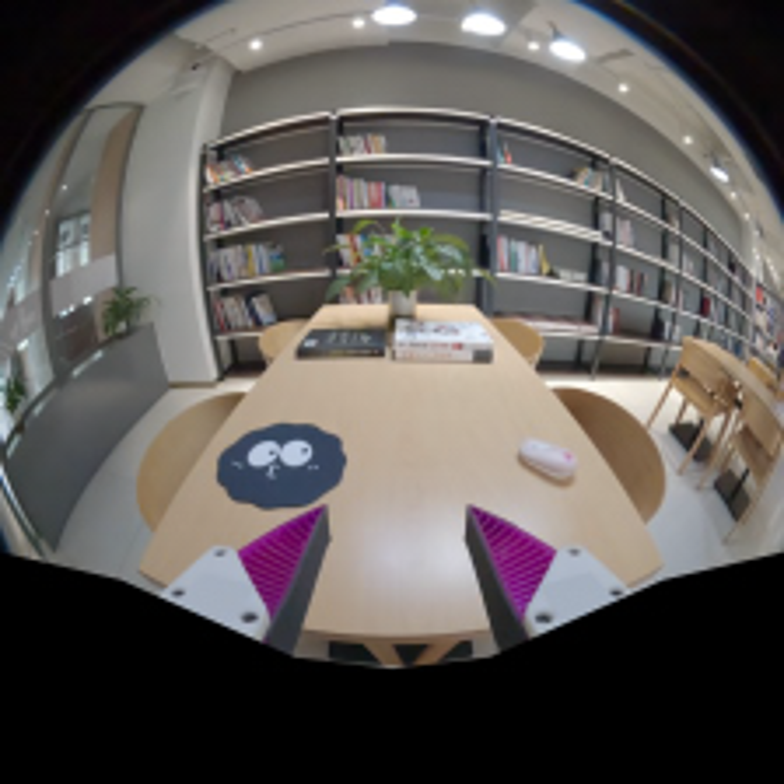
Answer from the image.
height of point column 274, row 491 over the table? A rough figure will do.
It's 0 cm up.

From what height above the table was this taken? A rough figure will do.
The camera is at 32 cm.

